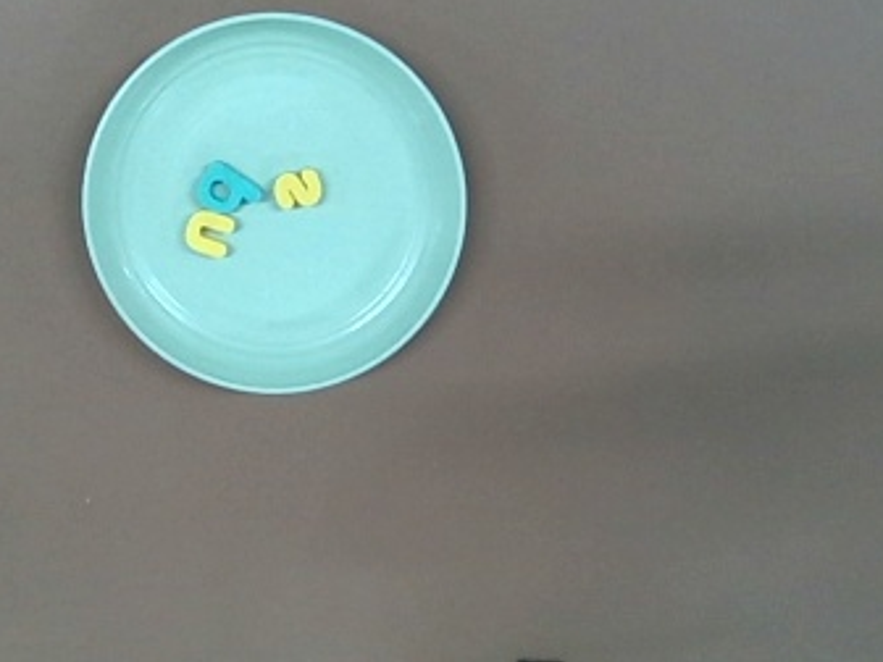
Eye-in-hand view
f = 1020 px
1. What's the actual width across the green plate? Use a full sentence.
The width across the green plate works out to 0.20 meters.
